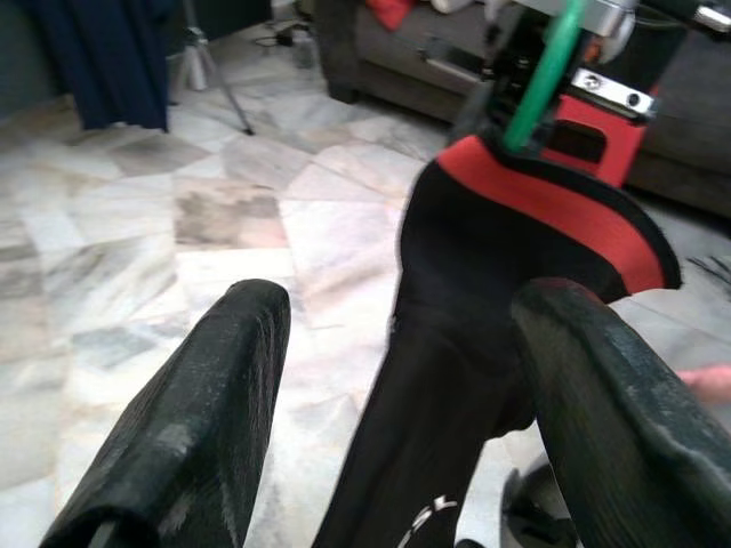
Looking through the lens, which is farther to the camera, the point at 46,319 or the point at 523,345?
the point at 46,319

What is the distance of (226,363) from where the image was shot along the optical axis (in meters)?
0.065

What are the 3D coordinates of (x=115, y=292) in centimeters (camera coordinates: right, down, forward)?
(-64.9, 5.2, 113.2)

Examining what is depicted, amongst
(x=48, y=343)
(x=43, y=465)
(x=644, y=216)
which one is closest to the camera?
(x=644, y=216)

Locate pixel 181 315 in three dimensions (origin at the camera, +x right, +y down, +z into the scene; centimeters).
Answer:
(-46.9, 10.5, 109.8)

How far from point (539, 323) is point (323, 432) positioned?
3.022ft

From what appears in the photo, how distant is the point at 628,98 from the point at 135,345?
1.085 meters

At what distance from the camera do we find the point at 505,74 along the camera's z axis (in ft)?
0.775

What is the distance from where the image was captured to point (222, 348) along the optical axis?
67 millimetres

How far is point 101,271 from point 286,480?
2.433ft

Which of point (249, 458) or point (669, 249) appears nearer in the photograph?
point (249, 458)

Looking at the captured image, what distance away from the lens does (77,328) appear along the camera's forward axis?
1056 mm

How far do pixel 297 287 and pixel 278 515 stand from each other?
538mm

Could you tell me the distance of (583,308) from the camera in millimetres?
79

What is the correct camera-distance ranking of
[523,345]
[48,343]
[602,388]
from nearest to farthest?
[602,388], [523,345], [48,343]

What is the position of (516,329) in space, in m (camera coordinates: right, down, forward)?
(0.030, 0.012, 0.098)

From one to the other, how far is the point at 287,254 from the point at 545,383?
3.988 ft

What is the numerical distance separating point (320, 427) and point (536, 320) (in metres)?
0.924

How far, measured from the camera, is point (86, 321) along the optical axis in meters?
1.070

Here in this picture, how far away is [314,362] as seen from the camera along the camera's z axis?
3.413 feet

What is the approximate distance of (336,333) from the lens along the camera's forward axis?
43.16 inches

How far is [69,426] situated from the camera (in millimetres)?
902
